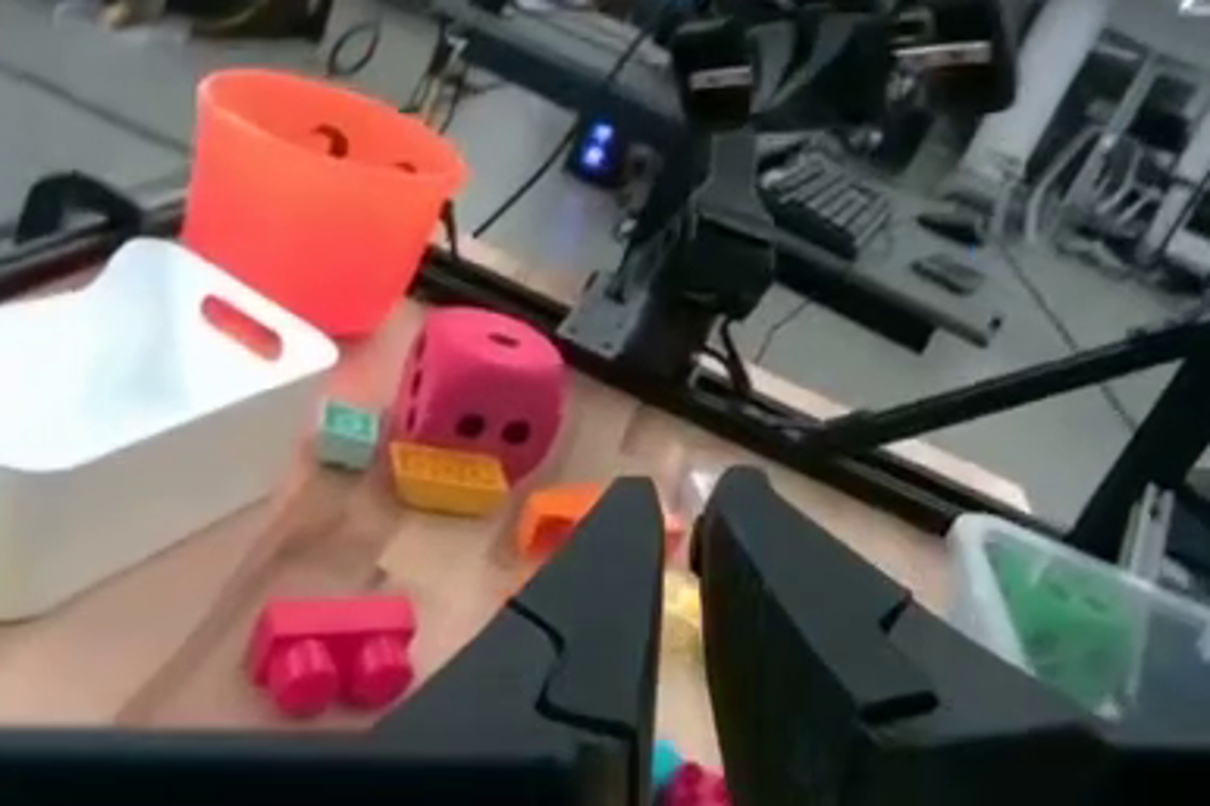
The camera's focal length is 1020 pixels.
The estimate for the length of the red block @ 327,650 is 2.5 inches.
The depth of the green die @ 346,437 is 22.0 inches.
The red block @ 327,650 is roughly 1.5 inches across.
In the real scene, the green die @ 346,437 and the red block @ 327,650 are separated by 6.6 inches, point to point.
